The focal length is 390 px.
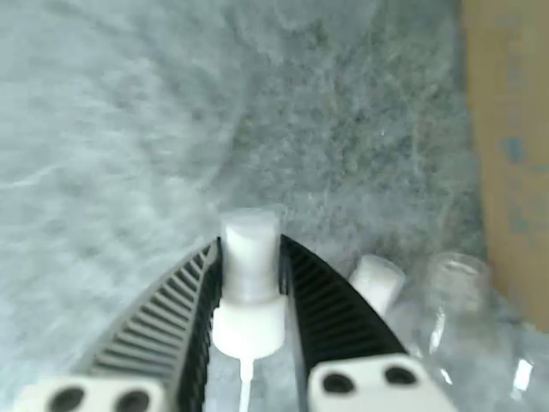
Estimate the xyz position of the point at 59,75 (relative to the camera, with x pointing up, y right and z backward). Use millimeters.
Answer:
(44, -70, -126)

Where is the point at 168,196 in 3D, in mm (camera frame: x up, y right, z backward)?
(5, -38, -140)

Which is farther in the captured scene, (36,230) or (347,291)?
(36,230)

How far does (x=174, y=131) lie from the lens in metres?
0.132

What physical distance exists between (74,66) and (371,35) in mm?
95

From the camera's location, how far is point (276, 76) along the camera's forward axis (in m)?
0.125

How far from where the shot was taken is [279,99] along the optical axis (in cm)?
12.7

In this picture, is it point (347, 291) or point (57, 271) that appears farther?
point (57, 271)

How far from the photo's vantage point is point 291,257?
0.409 feet

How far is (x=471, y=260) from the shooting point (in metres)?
0.146

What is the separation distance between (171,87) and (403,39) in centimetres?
7.5

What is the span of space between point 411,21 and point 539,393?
16.4 cm

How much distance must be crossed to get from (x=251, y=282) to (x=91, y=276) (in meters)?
0.069

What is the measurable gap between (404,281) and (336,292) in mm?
54

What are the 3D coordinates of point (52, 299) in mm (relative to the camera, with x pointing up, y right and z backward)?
(-36, -89, -156)

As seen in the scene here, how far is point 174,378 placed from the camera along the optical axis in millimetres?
79

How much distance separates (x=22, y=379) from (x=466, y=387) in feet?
0.634

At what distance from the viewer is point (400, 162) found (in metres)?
0.134

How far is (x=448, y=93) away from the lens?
0.126 meters

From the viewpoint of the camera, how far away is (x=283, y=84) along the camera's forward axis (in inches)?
4.94
